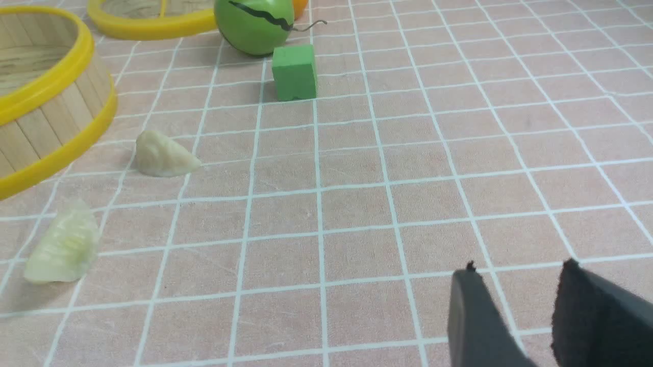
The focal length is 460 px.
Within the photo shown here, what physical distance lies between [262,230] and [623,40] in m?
0.385

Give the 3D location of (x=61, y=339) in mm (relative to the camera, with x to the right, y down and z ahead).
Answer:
(-147, 79, 250)

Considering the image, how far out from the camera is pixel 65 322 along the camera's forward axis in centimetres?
25.7

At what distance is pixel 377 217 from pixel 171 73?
27.8cm

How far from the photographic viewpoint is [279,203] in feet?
1.028

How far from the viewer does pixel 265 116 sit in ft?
1.277

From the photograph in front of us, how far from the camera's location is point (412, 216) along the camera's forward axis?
296 mm

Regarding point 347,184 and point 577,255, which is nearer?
point 577,255

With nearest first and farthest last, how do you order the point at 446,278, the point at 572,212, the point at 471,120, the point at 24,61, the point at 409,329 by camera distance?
the point at 409,329 → the point at 446,278 → the point at 572,212 → the point at 471,120 → the point at 24,61

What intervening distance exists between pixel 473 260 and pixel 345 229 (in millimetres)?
79

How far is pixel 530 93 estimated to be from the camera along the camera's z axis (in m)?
0.386

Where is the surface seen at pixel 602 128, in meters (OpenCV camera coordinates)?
(0.197, -0.047, 0.345)

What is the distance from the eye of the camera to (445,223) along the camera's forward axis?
0.290m

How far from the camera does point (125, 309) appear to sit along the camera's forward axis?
0.855 ft

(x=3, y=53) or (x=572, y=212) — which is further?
(x=3, y=53)

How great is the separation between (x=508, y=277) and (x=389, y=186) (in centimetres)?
9.8

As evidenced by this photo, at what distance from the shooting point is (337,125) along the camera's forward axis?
0.373 meters

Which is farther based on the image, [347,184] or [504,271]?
[347,184]

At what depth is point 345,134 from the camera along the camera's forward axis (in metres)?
0.364

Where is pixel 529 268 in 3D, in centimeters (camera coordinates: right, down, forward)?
(10.8, 4.3, 26.1)

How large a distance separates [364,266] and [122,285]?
0.467ft

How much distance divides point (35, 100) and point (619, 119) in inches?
16.71

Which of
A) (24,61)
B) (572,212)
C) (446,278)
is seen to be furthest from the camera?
(24,61)
